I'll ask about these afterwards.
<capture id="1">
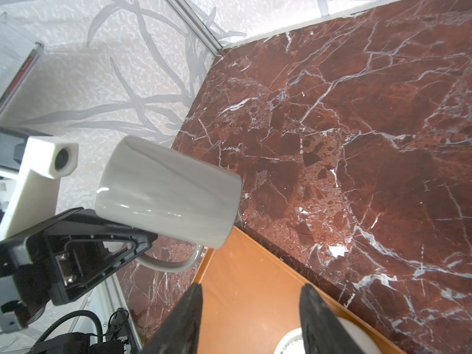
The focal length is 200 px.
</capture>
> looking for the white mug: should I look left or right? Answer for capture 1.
left
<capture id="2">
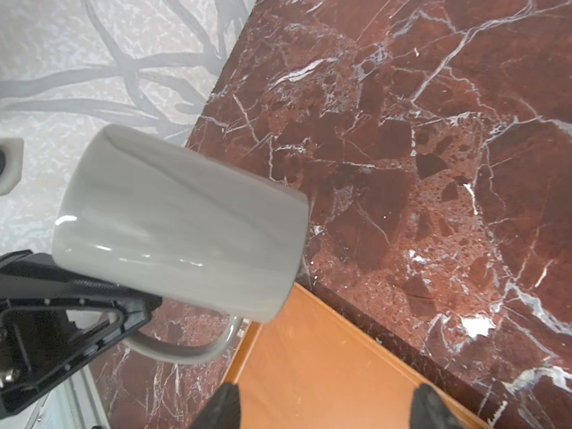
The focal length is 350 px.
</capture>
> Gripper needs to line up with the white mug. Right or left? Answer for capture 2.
left
